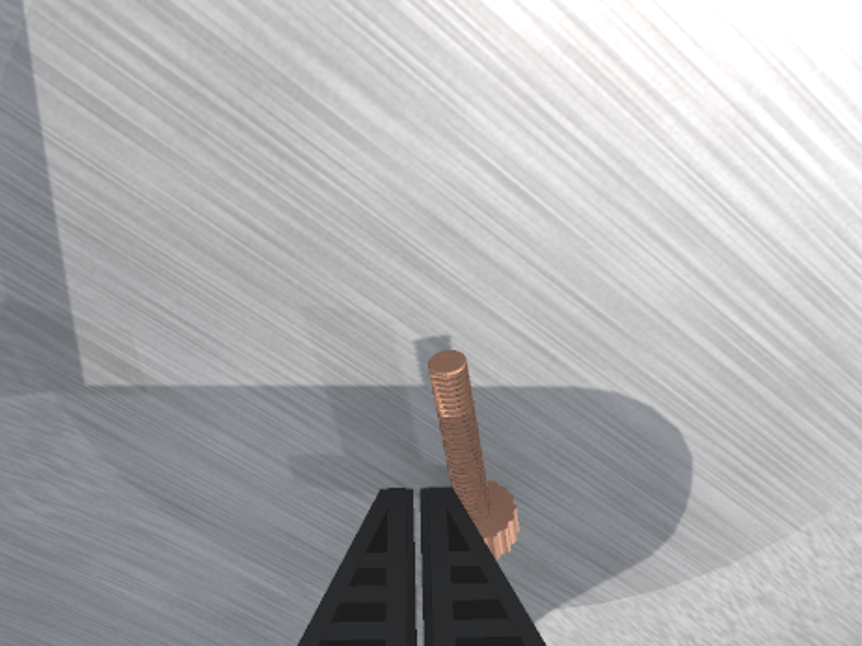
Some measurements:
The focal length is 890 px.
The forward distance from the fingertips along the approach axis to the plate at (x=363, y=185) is 2 cm.
